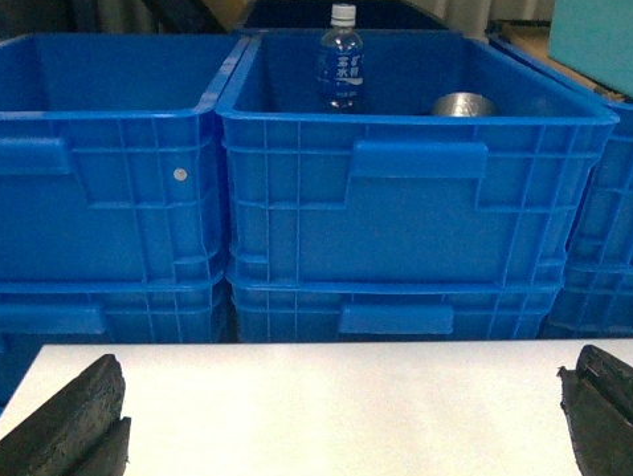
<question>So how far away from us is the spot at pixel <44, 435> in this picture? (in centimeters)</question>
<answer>7.5</answer>
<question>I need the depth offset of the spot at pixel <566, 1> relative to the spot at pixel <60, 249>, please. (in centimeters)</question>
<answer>13.8</answer>
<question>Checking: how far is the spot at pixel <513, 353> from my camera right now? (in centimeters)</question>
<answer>48.7</answer>
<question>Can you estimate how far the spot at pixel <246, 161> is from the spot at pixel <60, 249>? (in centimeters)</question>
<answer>18.1</answer>
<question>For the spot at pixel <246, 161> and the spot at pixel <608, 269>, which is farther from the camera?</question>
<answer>spot at pixel <608, 269></answer>
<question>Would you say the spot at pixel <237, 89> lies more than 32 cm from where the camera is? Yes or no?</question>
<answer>yes</answer>
